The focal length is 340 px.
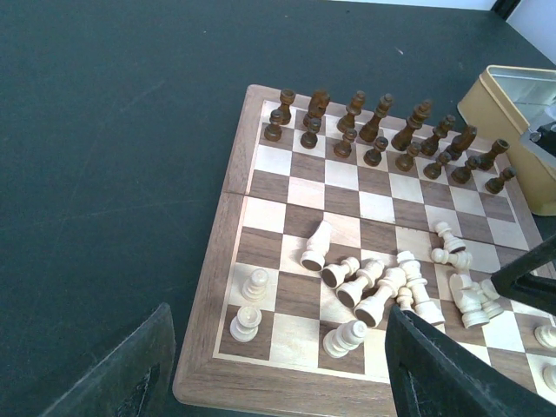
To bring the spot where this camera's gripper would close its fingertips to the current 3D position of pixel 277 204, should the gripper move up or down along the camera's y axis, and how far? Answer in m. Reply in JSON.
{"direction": "up", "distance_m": 0.038}

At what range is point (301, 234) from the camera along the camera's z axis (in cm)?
25.7

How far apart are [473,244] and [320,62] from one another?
0.291 m

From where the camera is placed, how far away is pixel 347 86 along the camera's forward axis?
421mm

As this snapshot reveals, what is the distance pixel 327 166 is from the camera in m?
0.303

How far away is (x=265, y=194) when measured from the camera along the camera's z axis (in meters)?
0.272

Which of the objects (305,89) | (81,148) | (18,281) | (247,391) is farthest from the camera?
(305,89)

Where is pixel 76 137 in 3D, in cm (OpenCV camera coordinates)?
(-17.9, -6.5, 29.8)

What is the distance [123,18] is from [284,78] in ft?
0.691

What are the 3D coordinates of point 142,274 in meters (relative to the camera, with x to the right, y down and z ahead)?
(-0.098, 0.045, 0.243)

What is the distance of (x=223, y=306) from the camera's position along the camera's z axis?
0.217 meters

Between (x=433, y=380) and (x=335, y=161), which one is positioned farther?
(x=335, y=161)

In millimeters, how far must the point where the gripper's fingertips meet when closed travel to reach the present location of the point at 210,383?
122

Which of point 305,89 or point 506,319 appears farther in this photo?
point 305,89

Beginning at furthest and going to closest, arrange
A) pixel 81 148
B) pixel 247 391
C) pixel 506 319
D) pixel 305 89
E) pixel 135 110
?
pixel 305 89 > pixel 135 110 > pixel 81 148 > pixel 506 319 > pixel 247 391

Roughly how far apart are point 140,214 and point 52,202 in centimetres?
6.6

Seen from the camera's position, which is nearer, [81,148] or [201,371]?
[201,371]

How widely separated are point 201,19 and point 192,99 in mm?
161

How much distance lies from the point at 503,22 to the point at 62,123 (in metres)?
0.767

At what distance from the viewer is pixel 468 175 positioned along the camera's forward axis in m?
0.320

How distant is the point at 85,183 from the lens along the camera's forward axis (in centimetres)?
27.5

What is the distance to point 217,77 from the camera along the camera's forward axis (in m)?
0.381

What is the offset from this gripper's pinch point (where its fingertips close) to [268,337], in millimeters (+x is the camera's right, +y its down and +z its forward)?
(-8, 46, 116)

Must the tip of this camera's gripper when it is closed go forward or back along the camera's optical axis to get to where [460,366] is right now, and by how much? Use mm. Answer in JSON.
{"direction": "back", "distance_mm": 35}

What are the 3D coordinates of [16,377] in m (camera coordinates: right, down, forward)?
(-0.152, 0.096, 0.195)

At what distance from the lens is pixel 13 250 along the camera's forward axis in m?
0.235

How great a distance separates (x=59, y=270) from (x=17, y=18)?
0.320m
